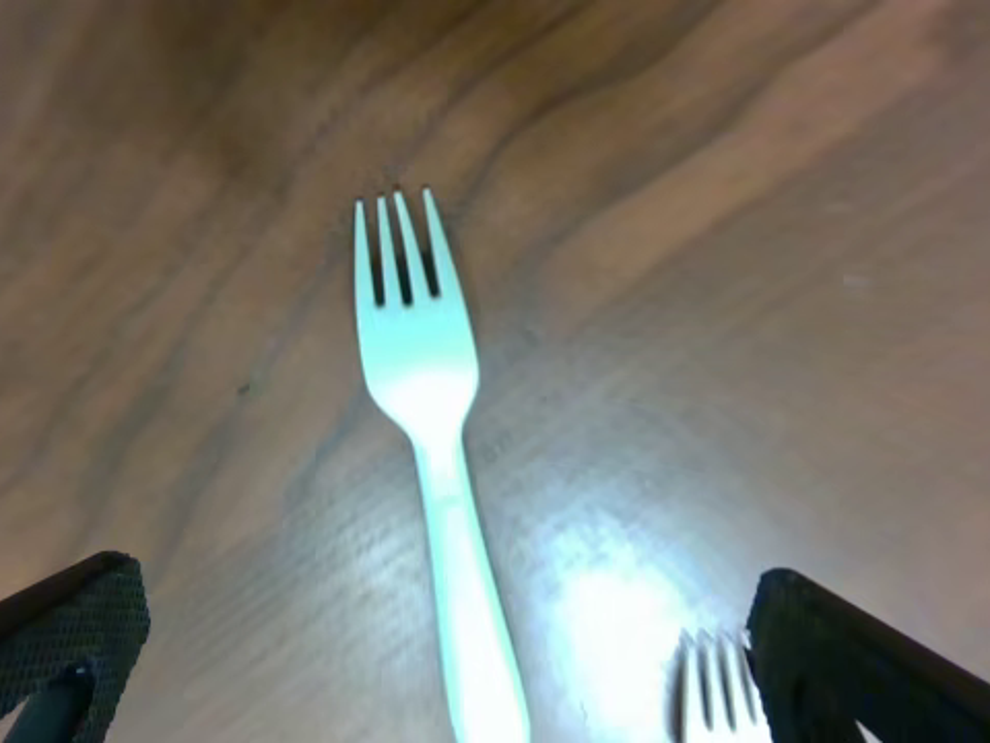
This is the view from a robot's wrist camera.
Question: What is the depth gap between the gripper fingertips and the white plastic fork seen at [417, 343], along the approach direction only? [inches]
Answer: Roughly 2.8 inches

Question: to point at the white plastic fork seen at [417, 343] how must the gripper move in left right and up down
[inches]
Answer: Left 0.2 inches / up 0.5 inches

